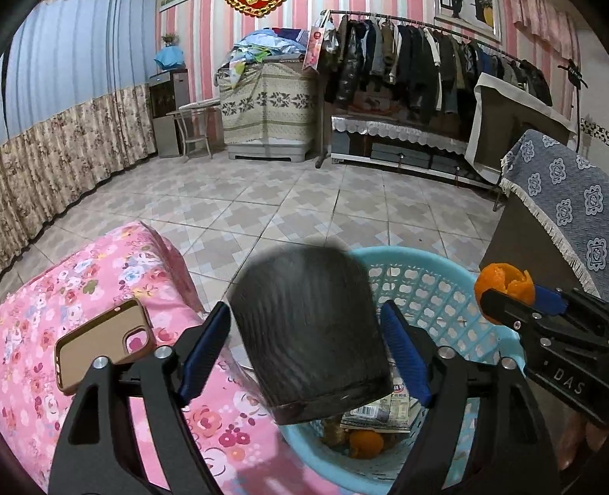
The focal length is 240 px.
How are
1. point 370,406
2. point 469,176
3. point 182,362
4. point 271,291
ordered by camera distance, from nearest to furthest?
point 182,362, point 271,291, point 370,406, point 469,176

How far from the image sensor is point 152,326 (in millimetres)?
196

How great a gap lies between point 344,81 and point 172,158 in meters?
1.93

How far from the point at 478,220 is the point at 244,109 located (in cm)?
192.8

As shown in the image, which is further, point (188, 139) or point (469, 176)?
point (188, 139)

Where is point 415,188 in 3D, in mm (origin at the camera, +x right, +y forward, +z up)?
(802, 1570, 422)

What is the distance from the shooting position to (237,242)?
3.493 feet

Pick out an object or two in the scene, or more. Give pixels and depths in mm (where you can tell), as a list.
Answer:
- brown phone case [103,346]
- pink flowered cloth [72,291]
- light blue basket [451,299]: 242 mm
- black ribbed cup [308,330]: 80 mm
- printed wrapper [378,411]: 254 mm
- orange peel [503,286]: 113 mm

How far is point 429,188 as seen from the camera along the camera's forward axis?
159.7 centimetres

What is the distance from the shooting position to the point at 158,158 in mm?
2263

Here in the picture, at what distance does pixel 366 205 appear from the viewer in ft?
4.40

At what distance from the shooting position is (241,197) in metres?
1.40

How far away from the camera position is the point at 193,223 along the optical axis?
118.8 centimetres

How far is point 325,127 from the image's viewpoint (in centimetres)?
187.7

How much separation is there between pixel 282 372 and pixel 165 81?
2810 mm

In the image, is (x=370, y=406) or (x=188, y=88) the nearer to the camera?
(x=370, y=406)

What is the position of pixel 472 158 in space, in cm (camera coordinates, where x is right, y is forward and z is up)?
(123.5, 135.5, 65.0)

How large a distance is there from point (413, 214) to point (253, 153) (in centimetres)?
138.2
